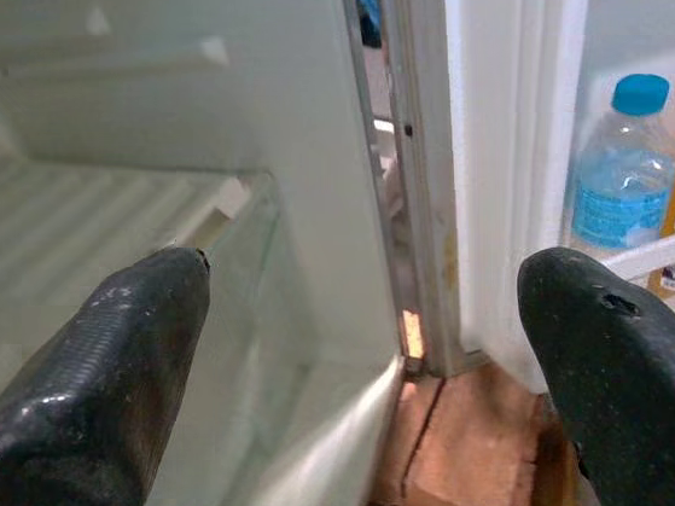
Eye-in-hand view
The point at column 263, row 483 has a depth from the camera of 40.3 cm.
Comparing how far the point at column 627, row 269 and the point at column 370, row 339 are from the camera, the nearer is the point at column 627, row 269.
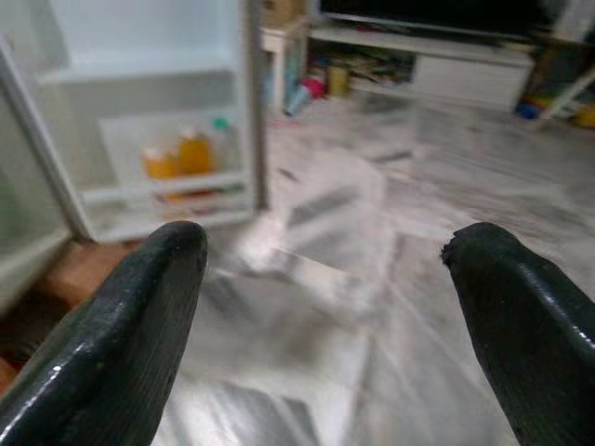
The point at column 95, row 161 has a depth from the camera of 74.0 cm.
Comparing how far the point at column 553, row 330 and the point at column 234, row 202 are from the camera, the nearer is the point at column 553, row 330.
